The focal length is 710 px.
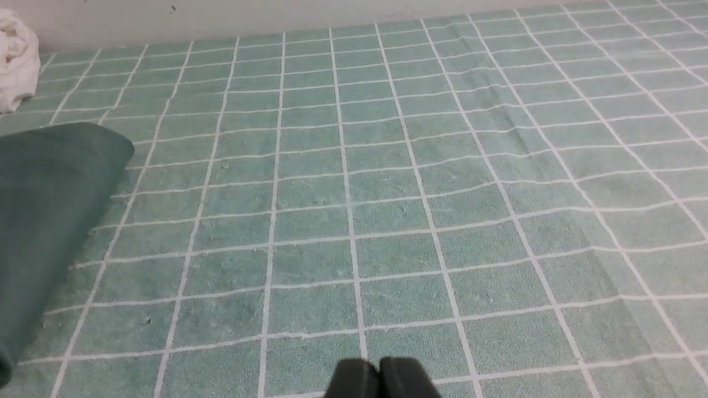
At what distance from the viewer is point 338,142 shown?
52.8cm

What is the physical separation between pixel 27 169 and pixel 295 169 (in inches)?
6.66

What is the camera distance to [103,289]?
0.391 m

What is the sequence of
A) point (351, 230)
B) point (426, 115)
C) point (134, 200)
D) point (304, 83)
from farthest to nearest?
point (304, 83), point (426, 115), point (134, 200), point (351, 230)

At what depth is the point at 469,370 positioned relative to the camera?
0.316 meters

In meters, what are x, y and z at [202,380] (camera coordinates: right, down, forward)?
(-0.070, 0.084, 0.326)

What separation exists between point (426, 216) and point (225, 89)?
285 mm

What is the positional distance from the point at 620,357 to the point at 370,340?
4.47 inches

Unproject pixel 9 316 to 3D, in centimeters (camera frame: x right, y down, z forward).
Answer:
(-16.0, 5.5, 32.9)

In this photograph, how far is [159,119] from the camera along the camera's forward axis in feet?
1.937

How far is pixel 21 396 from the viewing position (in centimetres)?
32.6

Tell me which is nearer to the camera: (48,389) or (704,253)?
(48,389)

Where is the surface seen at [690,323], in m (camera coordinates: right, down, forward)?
(0.156, 0.058, 0.328)

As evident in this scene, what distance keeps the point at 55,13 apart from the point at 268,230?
469 millimetres

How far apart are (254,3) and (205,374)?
0.518m

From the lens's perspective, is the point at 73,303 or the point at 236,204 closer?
the point at 73,303

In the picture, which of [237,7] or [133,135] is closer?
[133,135]

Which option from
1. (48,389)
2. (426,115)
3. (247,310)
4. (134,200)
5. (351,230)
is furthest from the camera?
(426,115)

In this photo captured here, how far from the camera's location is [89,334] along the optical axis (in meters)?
0.360

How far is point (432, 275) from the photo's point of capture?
37.8cm

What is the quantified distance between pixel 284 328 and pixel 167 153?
23.4 cm

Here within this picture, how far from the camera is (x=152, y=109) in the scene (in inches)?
23.97

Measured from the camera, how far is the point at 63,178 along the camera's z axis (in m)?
0.424
